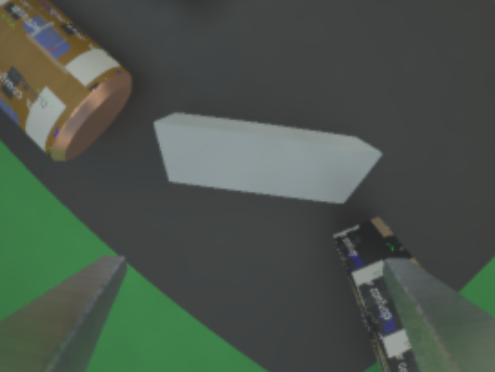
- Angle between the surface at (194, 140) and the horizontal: 51 deg
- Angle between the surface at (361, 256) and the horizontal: 90 deg
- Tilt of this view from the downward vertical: 16 deg
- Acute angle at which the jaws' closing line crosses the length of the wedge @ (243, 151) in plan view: 7 deg
